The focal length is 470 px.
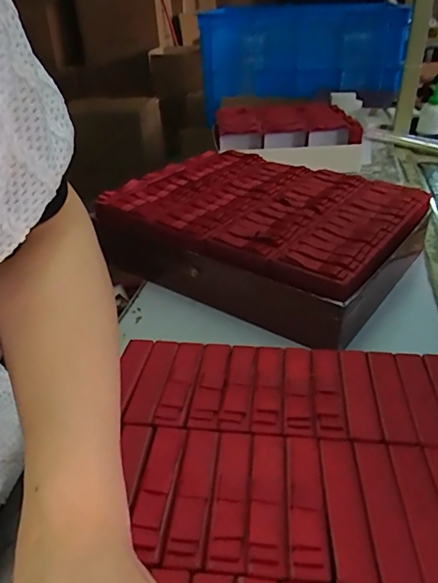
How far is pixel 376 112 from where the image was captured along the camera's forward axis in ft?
4.116

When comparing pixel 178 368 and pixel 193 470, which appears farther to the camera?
pixel 178 368

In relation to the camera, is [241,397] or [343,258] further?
[343,258]

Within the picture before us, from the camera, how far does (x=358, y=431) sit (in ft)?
1.018

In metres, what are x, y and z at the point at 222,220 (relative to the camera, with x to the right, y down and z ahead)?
(0.005, -0.091, 0.595)

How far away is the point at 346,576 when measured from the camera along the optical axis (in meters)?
0.237

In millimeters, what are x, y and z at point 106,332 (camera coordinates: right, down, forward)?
(-64, 23, 266)

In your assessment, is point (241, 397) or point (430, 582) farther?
point (241, 397)

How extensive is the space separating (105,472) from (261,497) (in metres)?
0.105

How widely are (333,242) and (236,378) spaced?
0.806 feet

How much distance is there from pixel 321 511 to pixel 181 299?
1.314 feet

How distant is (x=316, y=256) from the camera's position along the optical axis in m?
0.512

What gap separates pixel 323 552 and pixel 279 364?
144 millimetres

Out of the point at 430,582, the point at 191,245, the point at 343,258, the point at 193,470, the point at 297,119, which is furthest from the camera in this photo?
the point at 297,119

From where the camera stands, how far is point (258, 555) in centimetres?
24.6

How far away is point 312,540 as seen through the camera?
251mm

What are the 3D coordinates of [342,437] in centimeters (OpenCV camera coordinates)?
(8.2, 9.7, 31.0)

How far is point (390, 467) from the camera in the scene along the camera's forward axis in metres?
0.289

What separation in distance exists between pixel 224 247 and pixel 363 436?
28.9 cm

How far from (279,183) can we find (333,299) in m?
0.283

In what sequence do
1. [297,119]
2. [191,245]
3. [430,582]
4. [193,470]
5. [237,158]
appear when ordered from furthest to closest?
[297,119]
[237,158]
[191,245]
[193,470]
[430,582]

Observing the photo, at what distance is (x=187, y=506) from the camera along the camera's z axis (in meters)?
0.269

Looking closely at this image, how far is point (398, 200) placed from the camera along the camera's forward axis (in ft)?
1.952
